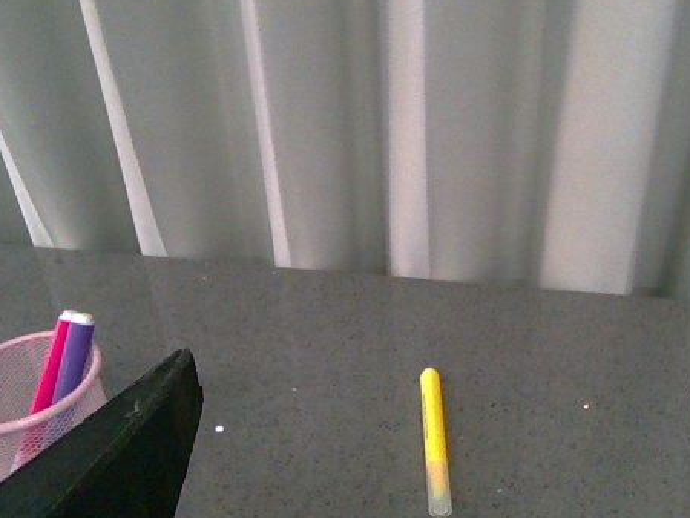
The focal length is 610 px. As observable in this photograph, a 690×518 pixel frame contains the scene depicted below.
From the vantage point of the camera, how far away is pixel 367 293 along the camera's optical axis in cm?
63.9

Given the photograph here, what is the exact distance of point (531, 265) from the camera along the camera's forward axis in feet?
2.164

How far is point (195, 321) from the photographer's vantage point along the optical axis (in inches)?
24.28

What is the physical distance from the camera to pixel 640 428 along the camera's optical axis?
1.497 feet

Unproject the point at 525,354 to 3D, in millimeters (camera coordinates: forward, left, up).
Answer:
(539, -161, -86)

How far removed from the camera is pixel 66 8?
619 mm

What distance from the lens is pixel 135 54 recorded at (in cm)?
59.1

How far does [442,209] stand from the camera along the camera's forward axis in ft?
2.015

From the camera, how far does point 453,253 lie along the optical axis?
0.647 metres

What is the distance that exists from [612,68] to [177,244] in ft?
1.639

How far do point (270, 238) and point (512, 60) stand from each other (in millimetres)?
335

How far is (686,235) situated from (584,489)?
0.326m

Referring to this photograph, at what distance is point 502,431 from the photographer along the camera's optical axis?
466mm

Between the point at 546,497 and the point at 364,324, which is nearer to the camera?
the point at 546,497

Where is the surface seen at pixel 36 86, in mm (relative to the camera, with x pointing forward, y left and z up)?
(660, 326, 183)

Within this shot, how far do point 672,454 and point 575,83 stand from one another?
0.315 m

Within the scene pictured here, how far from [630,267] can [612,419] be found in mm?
195

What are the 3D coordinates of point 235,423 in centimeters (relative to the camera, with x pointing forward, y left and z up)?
(49.5, 8.6, -13.0)

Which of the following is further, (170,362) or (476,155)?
(476,155)

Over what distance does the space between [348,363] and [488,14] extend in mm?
330

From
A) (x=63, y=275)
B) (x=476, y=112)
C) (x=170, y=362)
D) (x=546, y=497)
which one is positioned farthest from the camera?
(x=63, y=275)

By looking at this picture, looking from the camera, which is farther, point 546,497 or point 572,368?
point 572,368

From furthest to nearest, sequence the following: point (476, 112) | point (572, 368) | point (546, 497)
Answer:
point (476, 112) > point (572, 368) > point (546, 497)
